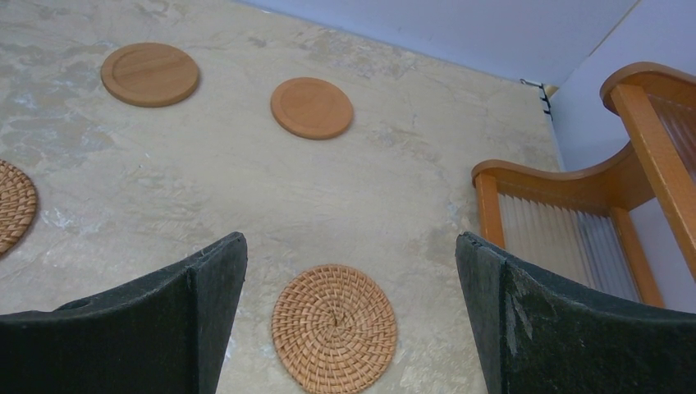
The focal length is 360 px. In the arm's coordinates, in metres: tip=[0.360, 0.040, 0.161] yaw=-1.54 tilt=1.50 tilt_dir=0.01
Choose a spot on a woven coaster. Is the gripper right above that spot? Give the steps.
Woven coaster: at (334, 319)
Where the gripper would land: (310, 331)
Gap right in the image ≈ 0.017 m
Gap up in the image ≈ 0.010 m
Image right, in the arm's axes = (cos(yaw), sin(yaw)) = (cos(-1.54), sin(-1.54)) = (0.031, -1.000)
Image up, in the arm's axes = (-sin(yaw), cos(yaw)) = (1.000, 0.031)
Move = gap right * image right + gap up * image up = 0.017 * (0.031, -1.000) + 0.010 * (1.000, 0.031) = (0.011, -0.017) m
Goal = tip + move = (0.360, 0.040) + (0.011, -0.017) = (0.371, 0.023) m
Length of the move = sqrt(0.011^2 + (-0.017)^2) = 0.02025 m
Lined up (within 0.02 m)? 0.02025 >= 0.02, so no
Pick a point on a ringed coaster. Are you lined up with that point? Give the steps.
Ringed coaster: at (151, 74)
Where the gripper would land: (310, 331)
Gap right in the image ≈ -0.182 m
Gap up in the image ≈ 0.242 m
Image right, in the arm's axes = (cos(yaw), sin(yaw)) = (cos(-1.54), sin(-1.54)) = (0.031, -1.000)
Image up, in the arm's axes = (-sin(yaw), cos(yaw)) = (1.000, 0.031)
Move = gap right * image right + gap up * image up = -0.182 * (0.031, -1.000) + 0.242 * (1.000, 0.031) = (0.236, 0.190) m
Goal = tip + move = (0.360, 0.040) + (0.236, 0.190) = (0.596, 0.230) m
Length of the move = sqrt(0.236^2 + 0.190^2) = 0.303 m
Lined up (within 0.02 m)? 0.303 >= 0.02, so no
